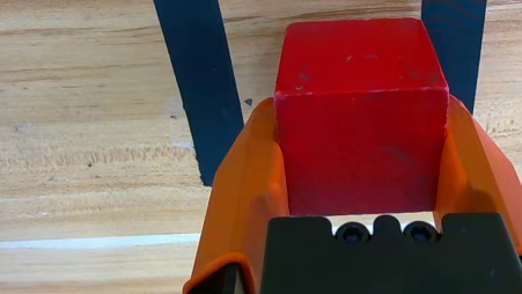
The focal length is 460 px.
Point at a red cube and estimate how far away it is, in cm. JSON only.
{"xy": [360, 93], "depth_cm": 10.3}
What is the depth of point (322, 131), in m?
0.108
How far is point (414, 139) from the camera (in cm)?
11.0
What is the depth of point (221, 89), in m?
0.156
